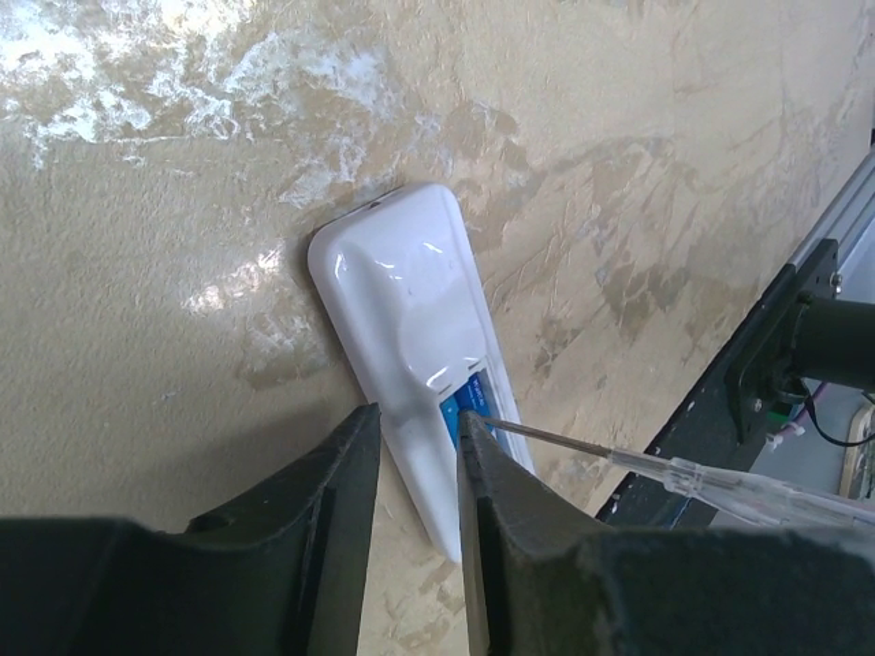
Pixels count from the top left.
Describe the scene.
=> A white remote-like device with an open compartment holding blue batteries lies on a worn, tan surface. Dark gripper fingers reach in from the bottom, and a thin metal rod with a clear handle points at the batteries from the right. Dark metal hardware and a cable are visible at the right edge.
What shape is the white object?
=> A long rounded rectangle
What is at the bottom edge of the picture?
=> It is a black gripper with two fingers.
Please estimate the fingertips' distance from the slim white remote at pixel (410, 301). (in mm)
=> Approx. 33 mm
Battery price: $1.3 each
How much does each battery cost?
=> Each battery costs $1.3.
